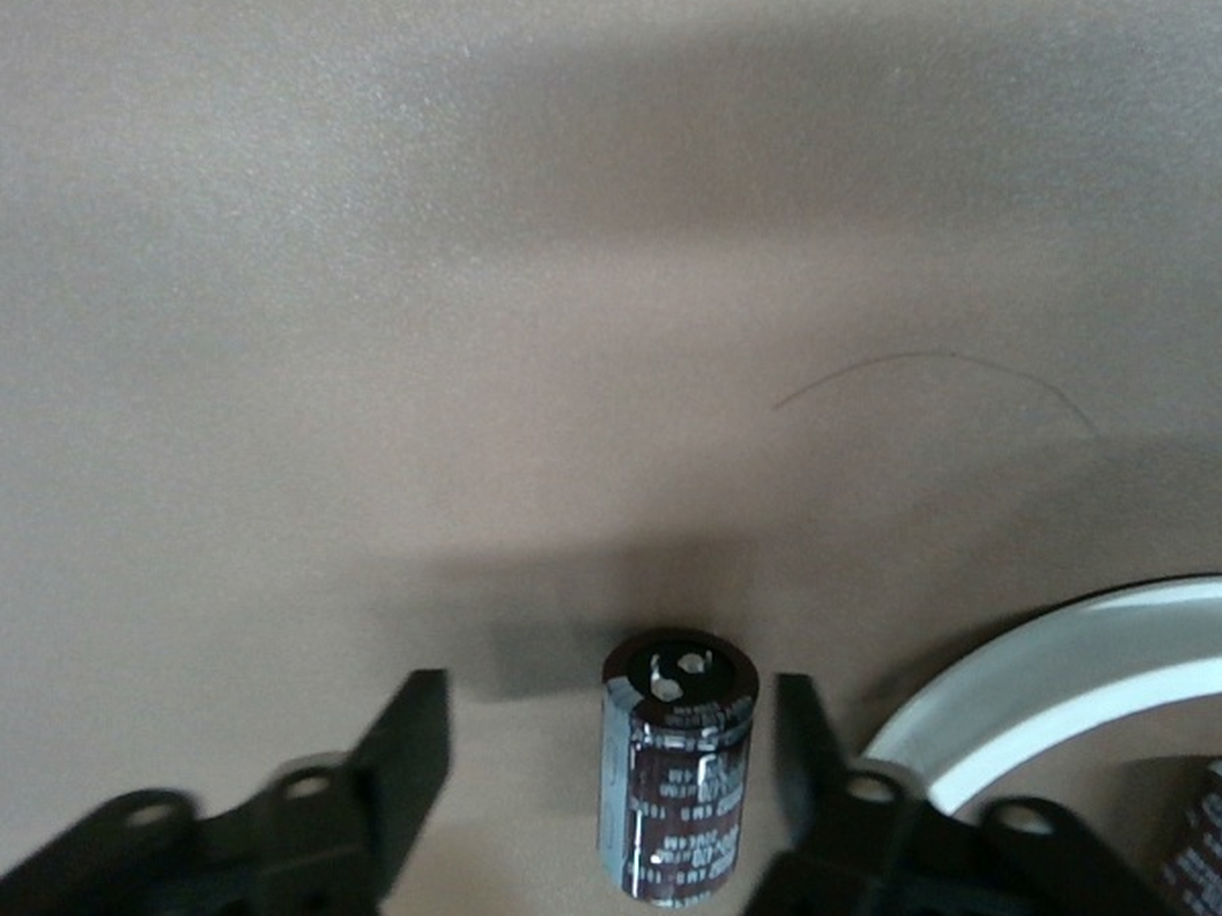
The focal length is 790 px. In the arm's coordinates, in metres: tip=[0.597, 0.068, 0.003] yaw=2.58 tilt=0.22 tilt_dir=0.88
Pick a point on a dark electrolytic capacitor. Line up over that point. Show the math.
Dark electrolytic capacitor: pixel (678, 790)
Spot straight below the gripper: (609, 734)
Error right in the image ≈ 0.015 m
Error up in the image ≈ 0.003 m
Image right, in the arm's axes = (cos(yaw), sin(yaw)) = (cos(2.58), sin(2.58)) = (-0.846, 0.533)
Image up, in the arm's axes = (-sin(yaw), cos(yaw)) = (-0.533, -0.846)
Move = error right * image right + error up * image up = 0.015 * (-0.846, 0.533) + 0.003 * (-0.533, -0.846) = (-0.014, 0.005) m
Target = tip + move = (0.597, 0.068) + (-0.014, 0.005) = (0.583, 0.073) m
Length of the move = sqrt((-0.014)^2 + 0.005^2) = 0.015 m
Lined up already (within 0.02 m)? 0.015 < 0.02, so yes
